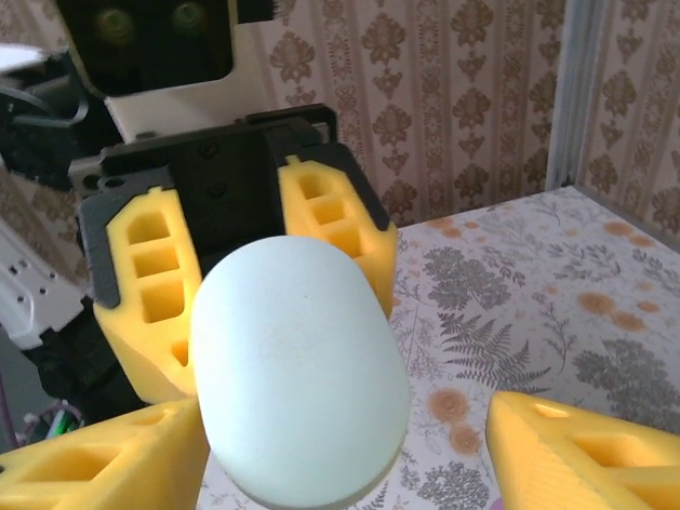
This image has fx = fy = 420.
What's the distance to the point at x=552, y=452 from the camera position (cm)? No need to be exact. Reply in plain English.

The point at x=552, y=452 sits about 7 centimetres away.

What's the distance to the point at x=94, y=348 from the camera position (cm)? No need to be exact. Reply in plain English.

The point at x=94, y=348 sits about 42 centimetres away.

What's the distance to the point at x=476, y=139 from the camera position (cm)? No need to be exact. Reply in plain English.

The point at x=476, y=139 sits about 76 centimetres away.

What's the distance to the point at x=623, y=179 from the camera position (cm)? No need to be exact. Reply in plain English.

The point at x=623, y=179 sits about 69 centimetres away.

